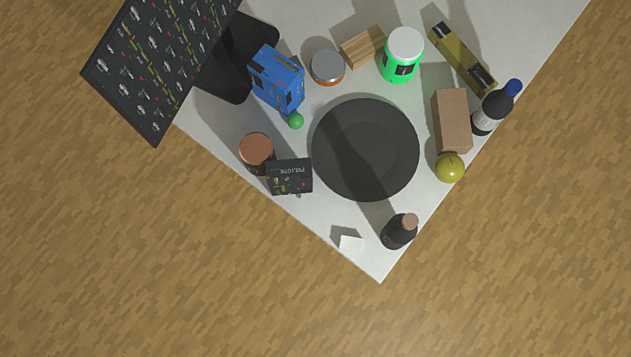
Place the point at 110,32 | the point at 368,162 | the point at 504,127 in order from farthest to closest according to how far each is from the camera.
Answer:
the point at 504,127
the point at 368,162
the point at 110,32

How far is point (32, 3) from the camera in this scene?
7.203 feet

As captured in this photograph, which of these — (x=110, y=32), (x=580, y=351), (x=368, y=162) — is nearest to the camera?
(x=110, y=32)

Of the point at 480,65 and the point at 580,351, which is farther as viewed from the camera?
the point at 580,351

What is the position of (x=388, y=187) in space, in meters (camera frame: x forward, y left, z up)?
(1.250, -0.166, -0.021)

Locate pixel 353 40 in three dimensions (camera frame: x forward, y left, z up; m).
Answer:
(1.304, -0.089, 0.325)

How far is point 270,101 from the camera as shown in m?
1.273

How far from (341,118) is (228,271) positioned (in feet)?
2.922

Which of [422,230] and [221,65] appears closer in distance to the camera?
[221,65]

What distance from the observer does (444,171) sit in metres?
1.212

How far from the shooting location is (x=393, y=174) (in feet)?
4.140

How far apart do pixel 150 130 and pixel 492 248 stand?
134.6 cm

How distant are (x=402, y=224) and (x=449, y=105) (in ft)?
1.188

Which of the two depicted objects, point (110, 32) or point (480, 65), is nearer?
point (110, 32)

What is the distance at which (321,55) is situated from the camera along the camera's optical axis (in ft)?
4.267

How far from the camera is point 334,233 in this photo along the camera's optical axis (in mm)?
1239

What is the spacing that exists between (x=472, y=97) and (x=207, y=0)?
64.8 cm

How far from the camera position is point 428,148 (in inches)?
50.58

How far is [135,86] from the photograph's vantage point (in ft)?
3.117

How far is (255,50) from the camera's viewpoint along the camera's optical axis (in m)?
1.330

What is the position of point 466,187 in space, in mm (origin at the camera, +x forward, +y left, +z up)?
(2024, -554, -34)

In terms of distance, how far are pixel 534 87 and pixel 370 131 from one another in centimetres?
111.2

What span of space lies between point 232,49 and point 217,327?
1017 mm
